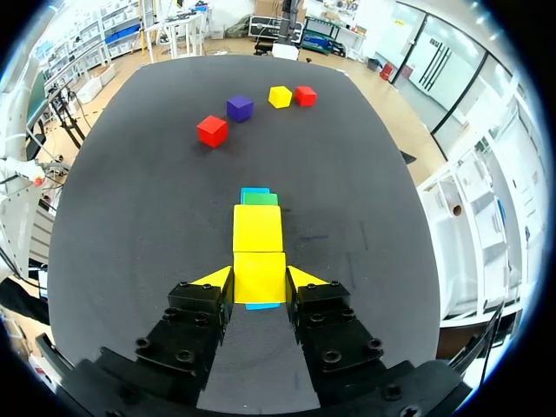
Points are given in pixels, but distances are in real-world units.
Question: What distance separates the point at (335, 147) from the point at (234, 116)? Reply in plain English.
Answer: The point at (335, 147) and the point at (234, 116) are 171mm apart.

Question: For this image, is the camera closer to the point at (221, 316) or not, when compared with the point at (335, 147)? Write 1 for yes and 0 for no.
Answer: 1

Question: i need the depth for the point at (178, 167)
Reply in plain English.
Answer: In camera coordinates, the point at (178, 167) has a depth of 222mm.

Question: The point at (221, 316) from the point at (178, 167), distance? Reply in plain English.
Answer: The vector from the point at (221, 316) to the point at (178, 167) has a length of 206mm.

